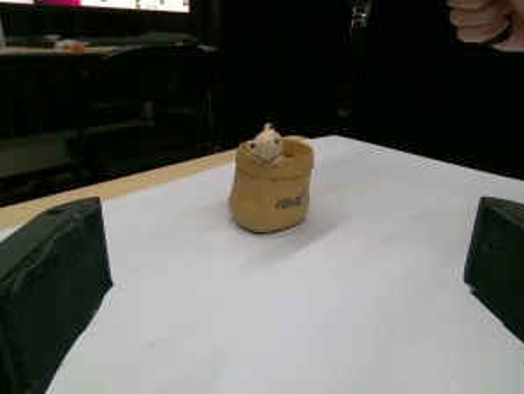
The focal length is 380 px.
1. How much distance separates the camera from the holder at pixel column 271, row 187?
36.2 cm
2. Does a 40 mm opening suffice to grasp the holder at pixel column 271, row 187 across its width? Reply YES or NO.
NO
